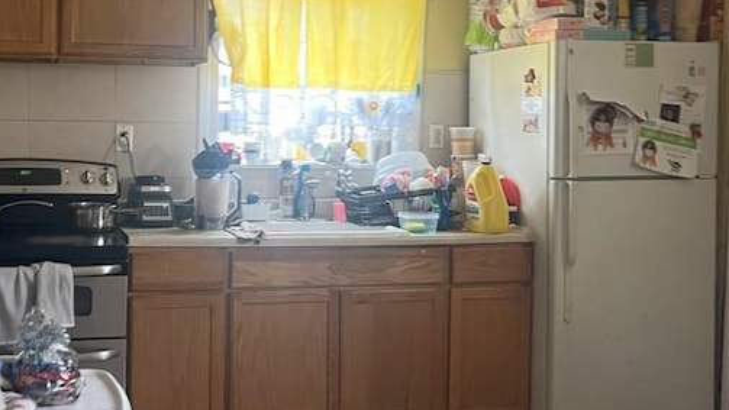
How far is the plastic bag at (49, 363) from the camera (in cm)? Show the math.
Endpoints: (38, 308), (38, 404)
Physical span ~ 18.0 cm
Apparent span = 404 - 308 = 96 px
Focal length ~ 940 px
Distance from the camera = focal length * physical span / apparent span = 940 * 18.0 / 96 = 176.2 cm
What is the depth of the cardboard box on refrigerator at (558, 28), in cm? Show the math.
Endpoints: (525, 33), (585, 24)
Physical span ~ 22.7 cm
Apparent span = sqrt((585 - 525)**2 + (33 - 24)**2) = 61 px
Distance from the camera = focal length * physical span / apparent span = 940 * 22.7 / 61 = 349.8 cm
